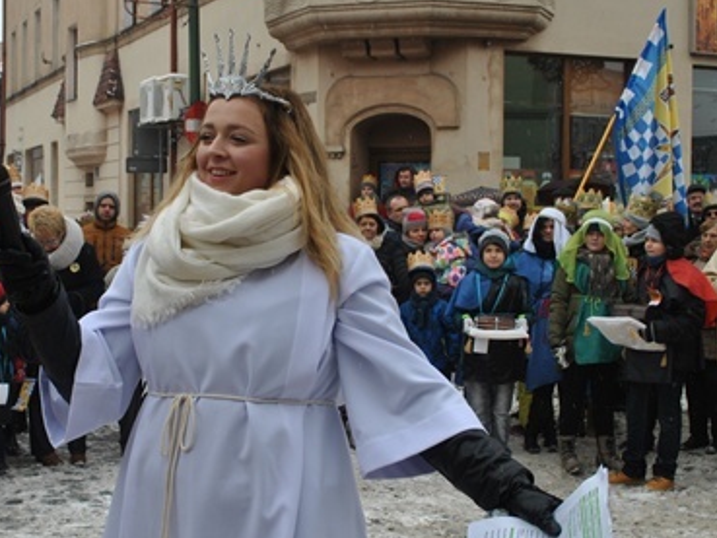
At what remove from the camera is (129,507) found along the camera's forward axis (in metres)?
2.74

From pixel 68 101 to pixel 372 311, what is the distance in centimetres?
2640

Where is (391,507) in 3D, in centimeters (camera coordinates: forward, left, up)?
(686, -19, -141)

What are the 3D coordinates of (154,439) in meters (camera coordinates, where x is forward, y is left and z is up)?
(2.71, 0.48, -0.41)

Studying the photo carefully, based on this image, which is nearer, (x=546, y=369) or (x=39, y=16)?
(x=546, y=369)

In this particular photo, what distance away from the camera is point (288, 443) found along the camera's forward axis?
8.60ft

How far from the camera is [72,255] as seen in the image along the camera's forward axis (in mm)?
8180

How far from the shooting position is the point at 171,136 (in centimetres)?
1817

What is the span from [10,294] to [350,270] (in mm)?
797

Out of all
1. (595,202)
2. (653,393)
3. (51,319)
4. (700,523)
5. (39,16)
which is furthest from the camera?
(39,16)

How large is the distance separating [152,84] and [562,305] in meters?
11.6

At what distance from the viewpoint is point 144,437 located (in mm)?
2735

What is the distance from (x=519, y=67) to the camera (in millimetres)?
15872

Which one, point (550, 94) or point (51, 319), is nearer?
point (51, 319)

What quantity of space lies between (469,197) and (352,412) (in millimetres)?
11063

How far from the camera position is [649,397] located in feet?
26.1

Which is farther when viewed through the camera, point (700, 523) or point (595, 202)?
point (595, 202)

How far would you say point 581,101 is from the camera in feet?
53.8

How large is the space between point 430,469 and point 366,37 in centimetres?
1289

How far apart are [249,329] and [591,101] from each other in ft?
47.6

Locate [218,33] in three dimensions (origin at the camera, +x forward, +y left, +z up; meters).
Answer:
(18.78, 2.30, 3.88)

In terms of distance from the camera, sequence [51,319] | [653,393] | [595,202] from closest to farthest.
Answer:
[51,319]
[653,393]
[595,202]

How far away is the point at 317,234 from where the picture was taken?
8.96ft
